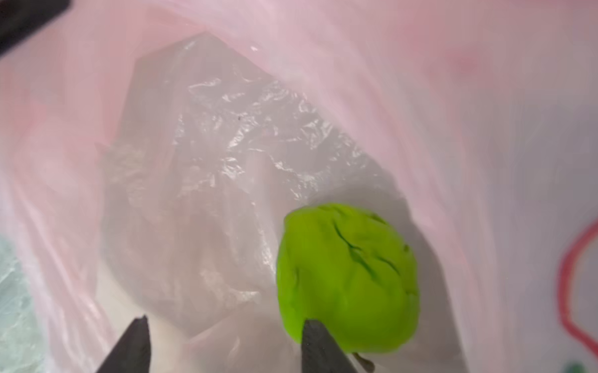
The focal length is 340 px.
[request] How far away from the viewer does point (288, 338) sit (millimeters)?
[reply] Around 220 mm.
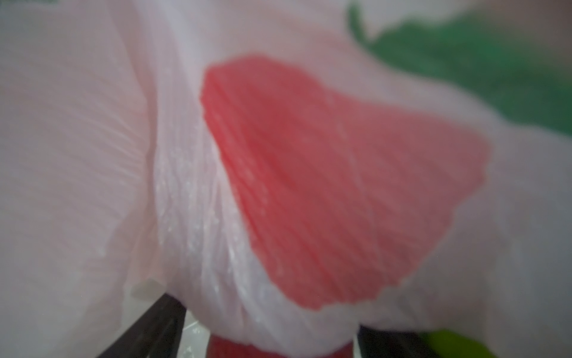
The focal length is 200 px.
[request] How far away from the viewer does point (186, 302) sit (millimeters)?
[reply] Around 78 mm.
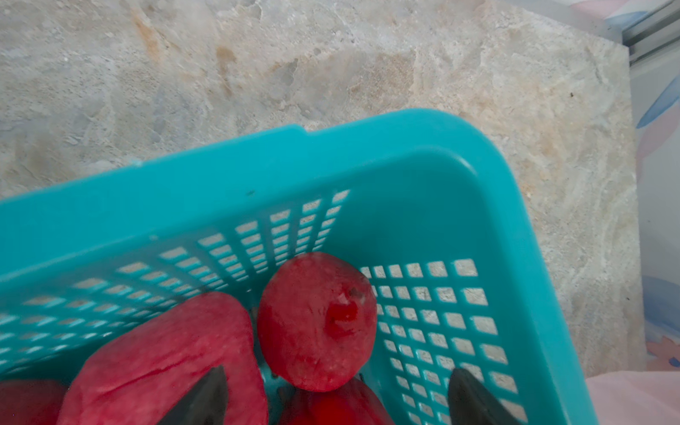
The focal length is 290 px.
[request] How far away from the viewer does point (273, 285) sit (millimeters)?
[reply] Around 133 mm.
